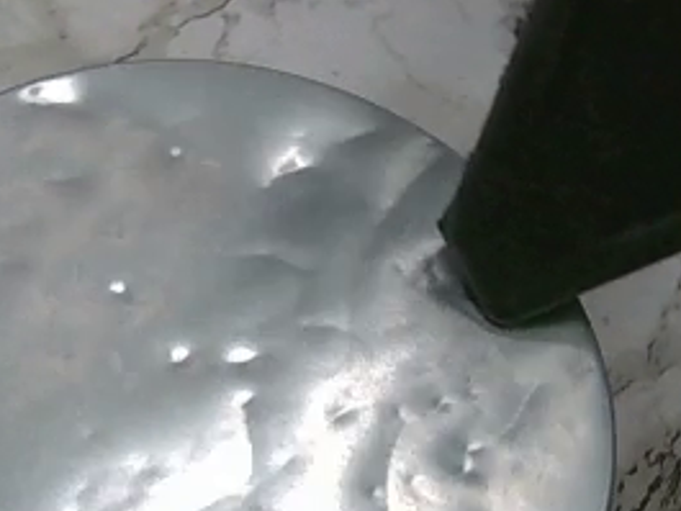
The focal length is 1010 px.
Check whether the distance from the camera to point 325,160 is below 0.28 metres. Yes or no?
Yes
When you look at this picture and think about how far things are from the camera, which would you say is nearer, point 625,378 or point 361,224?
Point 361,224
Which is nearer to the camera, would you say: point 194,401 or point 319,68?
Point 194,401
Report the depth value at point 60,306. Measure in m.
About 0.097 metres
Taking 0.076 metres as the threshold, is point 507,101 beyond it from the camera? Yes or no?
Yes
Give me the direct distance from point 319,68 to point 60,306. Measure in m.
About 0.141 metres
Can you measure point 325,160 to point 361,224? Measure in m.
About 0.010 metres
